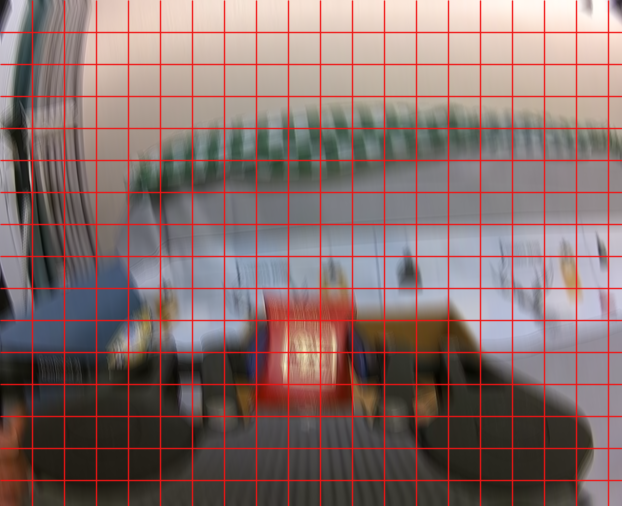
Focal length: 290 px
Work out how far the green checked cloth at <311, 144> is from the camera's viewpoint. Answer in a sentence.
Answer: Its depth is about 61.0 centimeters.
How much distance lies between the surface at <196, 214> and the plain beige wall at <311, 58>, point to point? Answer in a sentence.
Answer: The distance is about 54.8 centimeters.
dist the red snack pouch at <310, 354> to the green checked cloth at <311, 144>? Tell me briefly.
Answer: Approximately 57.5 centimeters.
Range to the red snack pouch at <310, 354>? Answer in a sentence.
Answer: The depth is 11.8 centimeters.
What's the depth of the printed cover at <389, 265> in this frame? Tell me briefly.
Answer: Depth: 61.4 centimeters.
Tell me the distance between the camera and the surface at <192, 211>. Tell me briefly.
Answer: 65.1 centimeters, roughly.
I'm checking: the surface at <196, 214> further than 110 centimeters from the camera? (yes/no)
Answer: No
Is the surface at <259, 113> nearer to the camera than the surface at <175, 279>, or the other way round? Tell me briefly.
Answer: Should be the surface at <175, 279>.
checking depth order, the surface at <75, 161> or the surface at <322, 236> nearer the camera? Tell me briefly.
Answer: Going with the surface at <322, 236>.
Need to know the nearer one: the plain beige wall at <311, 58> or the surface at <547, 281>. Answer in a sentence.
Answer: The surface at <547, 281> is in front.
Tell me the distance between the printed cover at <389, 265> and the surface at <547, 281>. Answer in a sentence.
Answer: That's roughly 41.4 centimeters.
